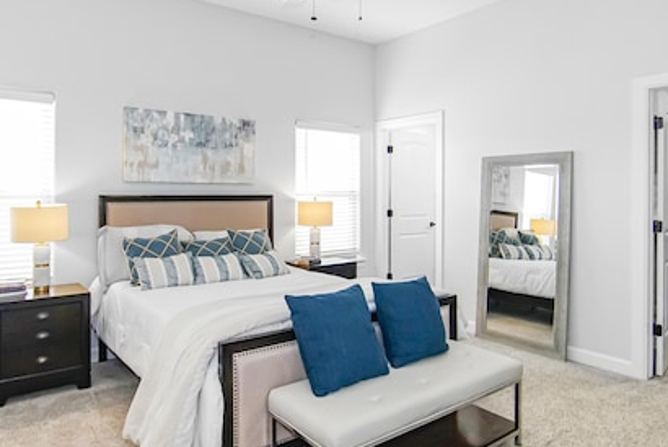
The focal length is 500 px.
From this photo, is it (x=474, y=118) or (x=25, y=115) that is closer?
(x=25, y=115)

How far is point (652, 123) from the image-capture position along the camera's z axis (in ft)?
12.6

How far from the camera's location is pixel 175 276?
11.9 ft

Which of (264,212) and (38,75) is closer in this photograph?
(38,75)

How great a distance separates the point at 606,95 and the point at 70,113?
4.23 metres

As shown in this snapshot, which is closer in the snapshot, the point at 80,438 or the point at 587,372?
the point at 80,438

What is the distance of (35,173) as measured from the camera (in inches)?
148

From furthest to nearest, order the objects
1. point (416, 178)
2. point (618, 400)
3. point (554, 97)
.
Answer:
point (416, 178) > point (554, 97) > point (618, 400)

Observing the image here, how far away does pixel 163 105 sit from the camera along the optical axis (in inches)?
171

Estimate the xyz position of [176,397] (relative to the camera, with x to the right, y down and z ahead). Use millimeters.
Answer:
(-709, 772, 2296)

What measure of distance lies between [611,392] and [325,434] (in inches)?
101

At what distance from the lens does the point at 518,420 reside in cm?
285

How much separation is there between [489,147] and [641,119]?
130 centimetres

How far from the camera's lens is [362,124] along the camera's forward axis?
5.87 metres

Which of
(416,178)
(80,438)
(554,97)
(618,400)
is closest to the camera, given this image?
(80,438)

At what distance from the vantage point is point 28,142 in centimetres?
372

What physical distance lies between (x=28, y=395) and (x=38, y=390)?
66 mm

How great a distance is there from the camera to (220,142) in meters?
4.68

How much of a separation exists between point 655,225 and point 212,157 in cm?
367

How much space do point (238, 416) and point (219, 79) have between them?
331cm

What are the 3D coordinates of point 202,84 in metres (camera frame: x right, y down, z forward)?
(-1.23, -1.30, 4.57)

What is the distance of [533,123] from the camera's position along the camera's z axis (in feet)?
14.8

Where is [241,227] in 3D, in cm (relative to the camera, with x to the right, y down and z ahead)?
(-88, 3, 475)
